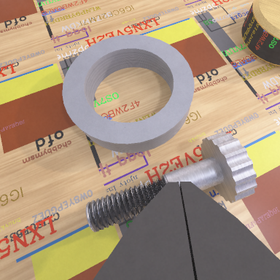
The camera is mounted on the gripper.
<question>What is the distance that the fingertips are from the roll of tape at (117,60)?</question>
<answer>14.0cm.</answer>
